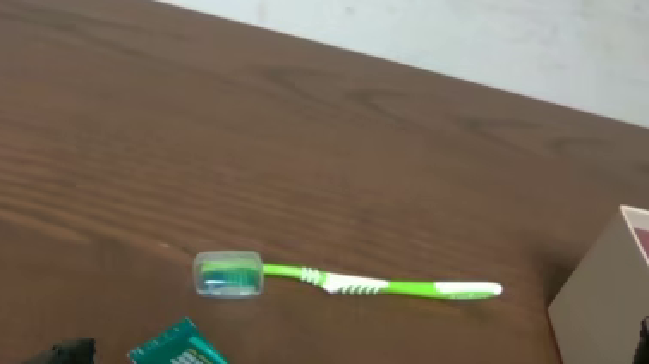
Depth-wise, of the spot at (445, 119) and the spot at (557, 246), the nearer is the spot at (557, 246).
The estimated depth of the spot at (412, 36) from the camera is 23.5 in.
The camera sees the spot at (448, 230) at a depth of 15.8 in.
The direct distance between the spot at (412, 36) and the spot at (445, 119) works out to 4.5 in.
